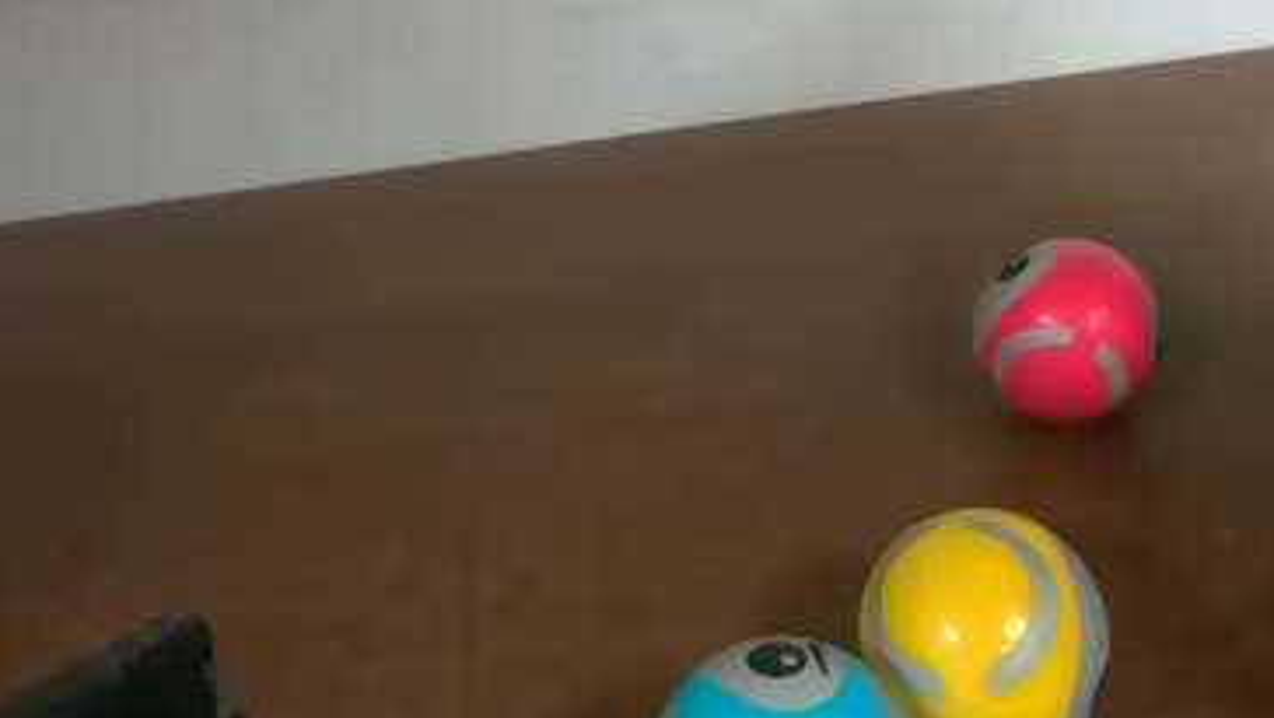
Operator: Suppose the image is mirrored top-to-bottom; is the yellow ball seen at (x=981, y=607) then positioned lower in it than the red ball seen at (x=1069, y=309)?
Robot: no
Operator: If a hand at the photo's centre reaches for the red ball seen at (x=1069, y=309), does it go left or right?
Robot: right
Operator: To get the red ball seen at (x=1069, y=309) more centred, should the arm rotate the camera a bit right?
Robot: yes
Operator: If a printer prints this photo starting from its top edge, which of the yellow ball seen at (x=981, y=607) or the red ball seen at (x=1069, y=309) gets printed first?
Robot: the red ball
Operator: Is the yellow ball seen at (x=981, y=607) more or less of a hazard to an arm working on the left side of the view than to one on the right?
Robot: less
